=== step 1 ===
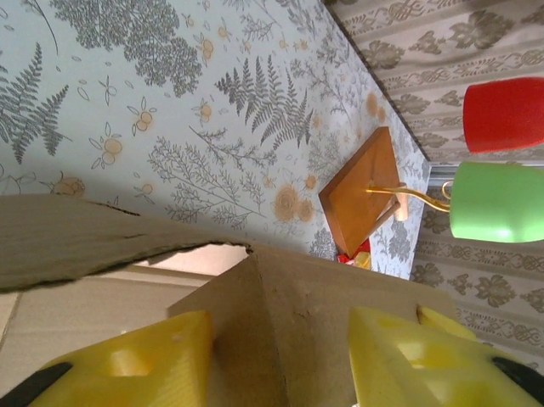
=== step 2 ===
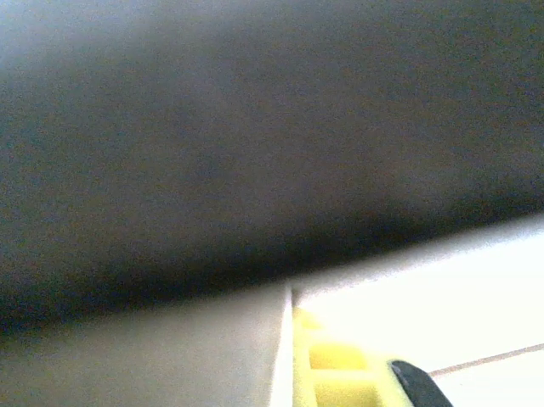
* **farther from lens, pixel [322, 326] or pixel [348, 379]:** Pixel [322, 326].
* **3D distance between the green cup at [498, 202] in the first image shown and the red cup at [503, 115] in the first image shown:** 10.4 centimeters.
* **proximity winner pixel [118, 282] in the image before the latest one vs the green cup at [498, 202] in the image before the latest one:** Pixel [118, 282] in the image before the latest one.
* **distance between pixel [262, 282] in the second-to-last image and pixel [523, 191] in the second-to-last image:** 31.7 centimeters.
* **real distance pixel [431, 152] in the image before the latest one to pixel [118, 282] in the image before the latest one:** 73.4 centimeters.
